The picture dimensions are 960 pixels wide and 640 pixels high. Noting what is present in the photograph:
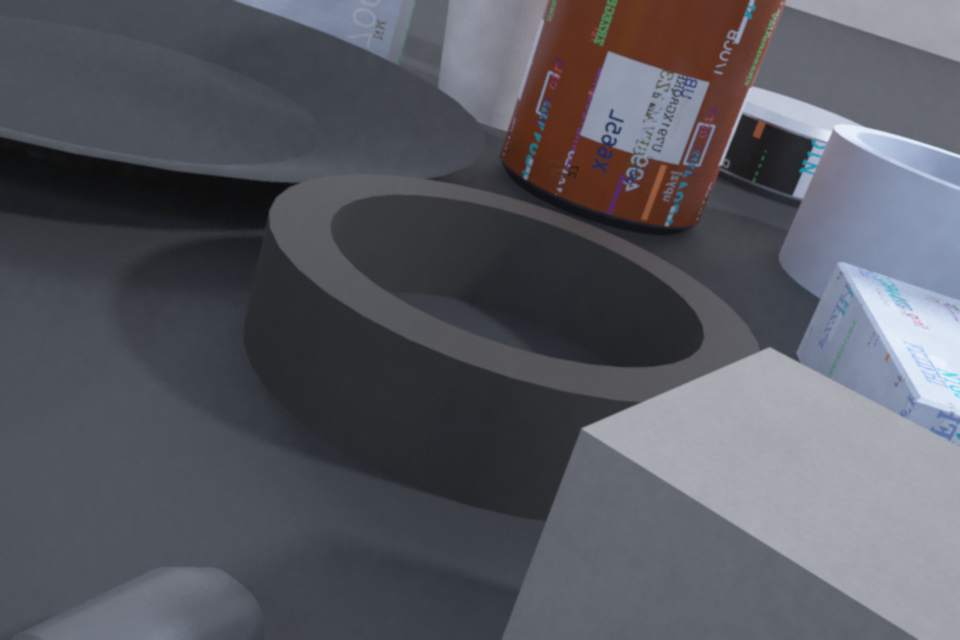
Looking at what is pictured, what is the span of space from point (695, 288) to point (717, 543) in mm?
142

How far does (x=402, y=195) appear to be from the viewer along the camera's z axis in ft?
0.759

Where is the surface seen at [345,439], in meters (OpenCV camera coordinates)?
(-0.022, 0.020, 0.175)

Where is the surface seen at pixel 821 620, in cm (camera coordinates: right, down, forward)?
(2.9, 2.5, 9.0)

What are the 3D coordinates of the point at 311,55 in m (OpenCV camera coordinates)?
(-0.062, -0.097, 0.389)

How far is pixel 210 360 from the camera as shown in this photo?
19.1cm

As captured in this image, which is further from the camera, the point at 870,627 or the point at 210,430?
the point at 210,430

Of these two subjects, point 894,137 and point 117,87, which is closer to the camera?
point 117,87

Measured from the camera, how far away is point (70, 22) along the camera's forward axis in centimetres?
36.5

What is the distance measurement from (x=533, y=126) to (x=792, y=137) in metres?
0.153

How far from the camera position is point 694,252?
1.144 ft

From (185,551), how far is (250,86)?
248mm

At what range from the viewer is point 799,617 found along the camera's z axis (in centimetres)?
9.1

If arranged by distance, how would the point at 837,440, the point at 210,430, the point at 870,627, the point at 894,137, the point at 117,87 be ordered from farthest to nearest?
1. the point at 894,137
2. the point at 117,87
3. the point at 210,430
4. the point at 837,440
5. the point at 870,627

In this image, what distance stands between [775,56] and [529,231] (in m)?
1.006

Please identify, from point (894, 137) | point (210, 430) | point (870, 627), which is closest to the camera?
point (870, 627)

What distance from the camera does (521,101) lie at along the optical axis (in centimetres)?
35.6

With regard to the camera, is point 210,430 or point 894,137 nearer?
point 210,430

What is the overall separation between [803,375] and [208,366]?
10.5 centimetres

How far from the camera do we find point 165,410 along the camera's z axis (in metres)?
0.172

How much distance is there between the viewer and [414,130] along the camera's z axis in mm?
332

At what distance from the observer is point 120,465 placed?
155mm

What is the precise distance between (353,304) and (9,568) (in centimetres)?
6.4
